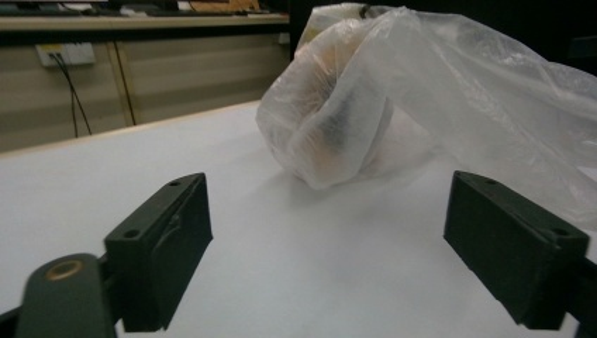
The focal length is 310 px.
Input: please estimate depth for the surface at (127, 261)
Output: roughly 0.063 m
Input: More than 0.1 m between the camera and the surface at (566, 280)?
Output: no
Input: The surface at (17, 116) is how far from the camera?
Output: roughly 1.156 m
